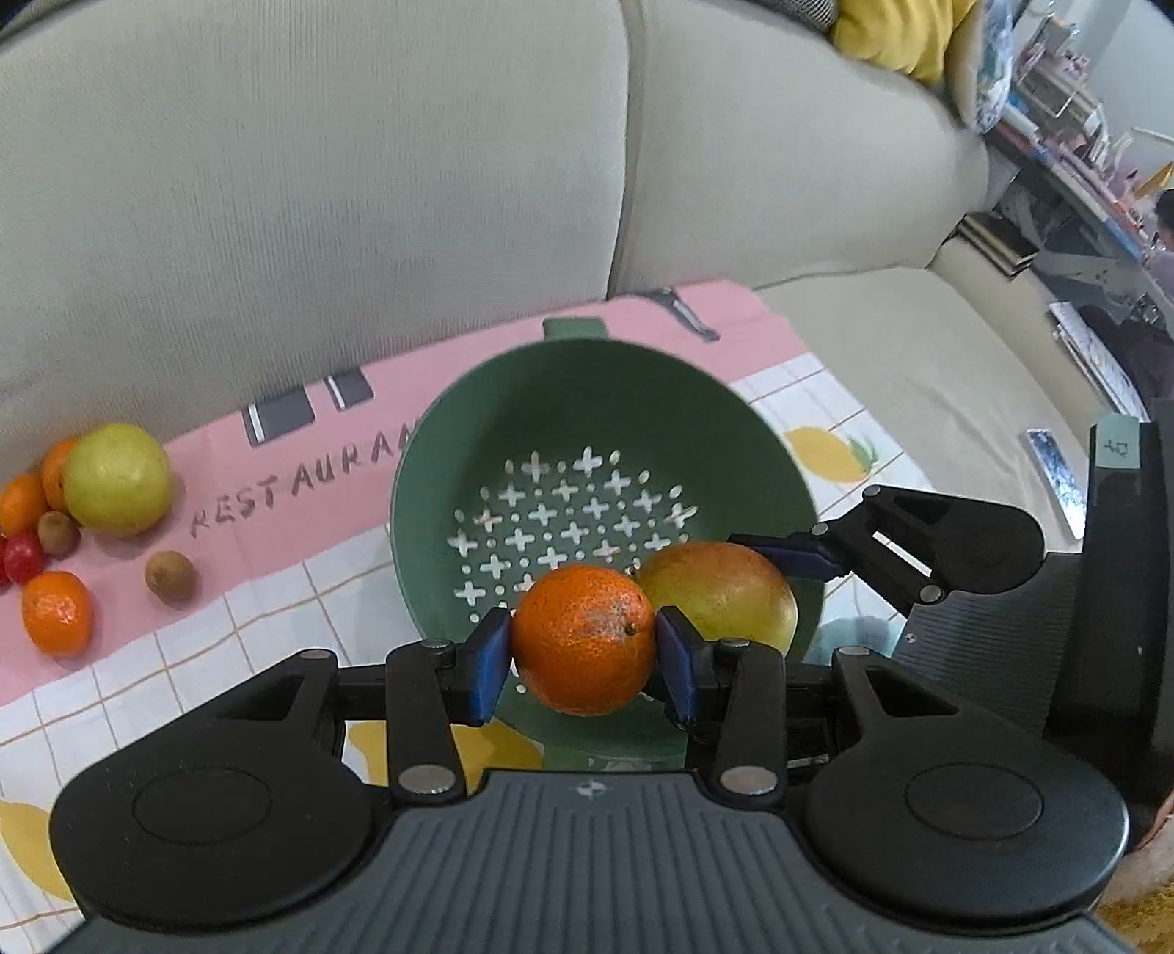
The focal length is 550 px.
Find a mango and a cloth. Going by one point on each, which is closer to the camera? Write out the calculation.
Mango: at (727, 595), depth ≈ 18.8 cm
Cloth: at (294, 588), depth ≈ 24.5 cm
Comparison: 18.8 < 24.5
Closer to the camera: mango
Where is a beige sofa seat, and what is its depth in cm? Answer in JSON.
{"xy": [918, 368], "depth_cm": 52.6}
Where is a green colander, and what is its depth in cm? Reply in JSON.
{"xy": [588, 397], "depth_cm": 28.1}
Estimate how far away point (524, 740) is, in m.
0.24
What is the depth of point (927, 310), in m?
0.64
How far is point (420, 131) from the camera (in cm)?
26.5
